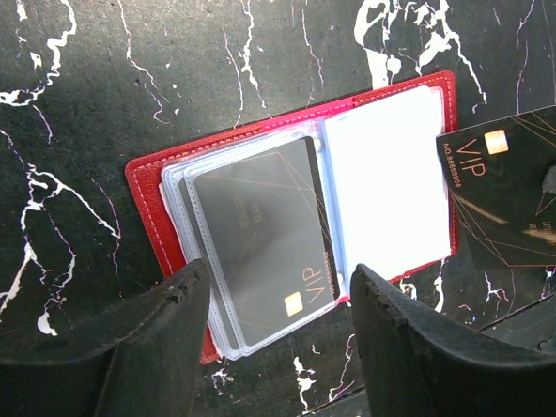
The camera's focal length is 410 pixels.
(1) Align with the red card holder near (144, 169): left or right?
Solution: Left, I think.
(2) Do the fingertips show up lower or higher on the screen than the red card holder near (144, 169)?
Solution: The fingertips are lower in the picture.
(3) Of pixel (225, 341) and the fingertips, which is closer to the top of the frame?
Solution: The fingertips are nearer the top of the frame than pixel (225, 341).
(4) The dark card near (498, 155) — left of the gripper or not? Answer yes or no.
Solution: no
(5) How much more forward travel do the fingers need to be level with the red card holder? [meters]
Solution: 0.033 meters ahead.
